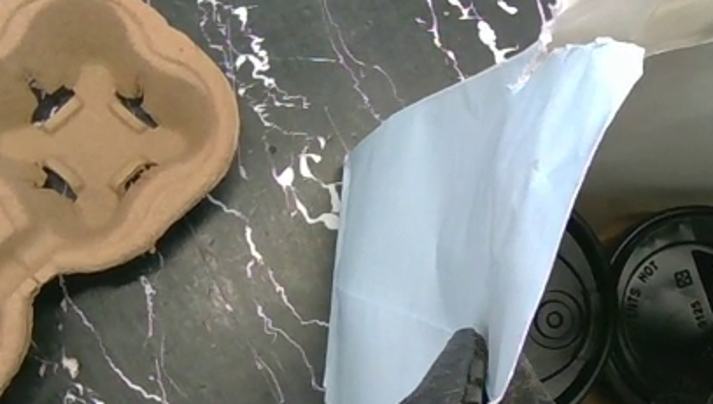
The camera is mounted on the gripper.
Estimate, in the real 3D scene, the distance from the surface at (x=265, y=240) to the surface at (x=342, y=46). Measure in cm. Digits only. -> 10.3
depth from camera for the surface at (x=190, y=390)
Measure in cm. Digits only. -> 35.4
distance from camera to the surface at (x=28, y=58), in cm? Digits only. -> 33.5
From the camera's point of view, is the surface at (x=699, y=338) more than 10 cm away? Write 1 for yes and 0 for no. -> 1
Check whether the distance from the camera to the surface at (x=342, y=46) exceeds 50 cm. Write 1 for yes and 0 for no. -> 0
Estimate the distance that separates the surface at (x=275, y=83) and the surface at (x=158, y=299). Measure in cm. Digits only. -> 11.5
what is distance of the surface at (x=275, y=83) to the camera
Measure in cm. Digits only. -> 38.1
